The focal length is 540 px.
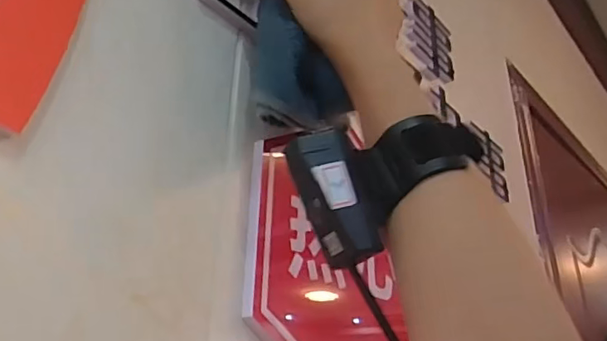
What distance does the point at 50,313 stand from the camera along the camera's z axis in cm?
26.3

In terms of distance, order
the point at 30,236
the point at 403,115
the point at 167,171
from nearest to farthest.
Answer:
the point at 30,236 → the point at 403,115 → the point at 167,171

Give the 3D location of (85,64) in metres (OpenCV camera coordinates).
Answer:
(-0.126, -0.062, 0.307)

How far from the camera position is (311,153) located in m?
0.282

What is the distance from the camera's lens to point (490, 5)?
3.107 ft

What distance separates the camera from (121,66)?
32.6cm

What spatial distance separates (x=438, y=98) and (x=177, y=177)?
44.1cm

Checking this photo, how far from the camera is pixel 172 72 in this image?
35.8cm

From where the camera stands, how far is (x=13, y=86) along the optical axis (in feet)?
0.862

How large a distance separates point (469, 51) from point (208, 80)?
0.595 metres

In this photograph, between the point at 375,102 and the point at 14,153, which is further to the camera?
the point at 375,102

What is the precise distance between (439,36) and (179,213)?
537mm

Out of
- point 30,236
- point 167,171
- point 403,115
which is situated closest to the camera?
point 30,236

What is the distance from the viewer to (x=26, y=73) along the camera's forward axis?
26.9 cm

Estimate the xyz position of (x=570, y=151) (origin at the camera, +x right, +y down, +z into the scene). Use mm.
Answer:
(593, -45, 1192)

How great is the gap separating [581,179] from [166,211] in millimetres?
1152

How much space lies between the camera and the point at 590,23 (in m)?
1.406

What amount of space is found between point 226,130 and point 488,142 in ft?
1.700

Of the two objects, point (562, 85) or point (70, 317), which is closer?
point (70, 317)

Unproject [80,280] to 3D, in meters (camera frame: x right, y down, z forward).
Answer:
(-0.114, 0.055, 0.277)

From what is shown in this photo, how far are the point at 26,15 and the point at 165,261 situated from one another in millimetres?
156

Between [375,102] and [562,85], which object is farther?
[562,85]

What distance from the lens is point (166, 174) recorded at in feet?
1.102
